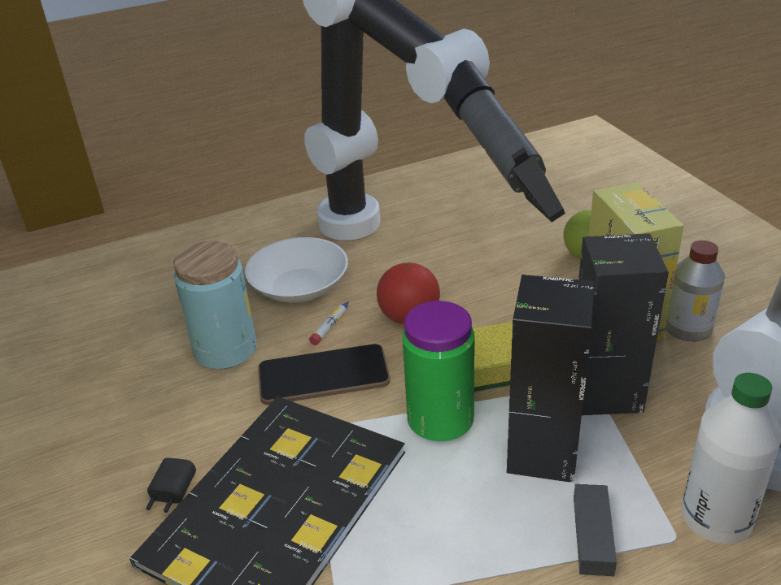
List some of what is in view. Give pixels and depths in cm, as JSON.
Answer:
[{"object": "plug", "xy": [171, 482], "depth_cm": 84.7}, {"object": "jar", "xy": [215, 304], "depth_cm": 95.1}]

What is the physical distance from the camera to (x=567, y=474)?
2.746ft

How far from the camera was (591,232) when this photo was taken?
101.9 centimetres

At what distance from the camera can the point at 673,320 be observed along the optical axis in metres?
1.008

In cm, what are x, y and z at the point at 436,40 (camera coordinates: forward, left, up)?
(101.5, -5.6, 30.7)

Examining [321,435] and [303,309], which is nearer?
[321,435]

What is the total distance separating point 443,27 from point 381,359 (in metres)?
3.596

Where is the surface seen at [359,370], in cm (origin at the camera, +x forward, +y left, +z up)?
(98.7, 3.6, -9.3)

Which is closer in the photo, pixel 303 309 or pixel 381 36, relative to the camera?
pixel 381 36

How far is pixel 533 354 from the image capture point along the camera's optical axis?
0.755m

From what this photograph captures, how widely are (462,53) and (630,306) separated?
0.387m

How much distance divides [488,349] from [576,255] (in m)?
0.256

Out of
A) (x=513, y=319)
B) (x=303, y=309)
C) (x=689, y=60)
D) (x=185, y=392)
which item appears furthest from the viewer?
(x=689, y=60)

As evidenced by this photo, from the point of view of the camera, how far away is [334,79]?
1086 mm

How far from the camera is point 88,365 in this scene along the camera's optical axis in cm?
103.6

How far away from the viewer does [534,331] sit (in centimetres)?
73.8

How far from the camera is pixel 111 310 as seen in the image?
1.124 metres

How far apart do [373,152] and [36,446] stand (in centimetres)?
58.7
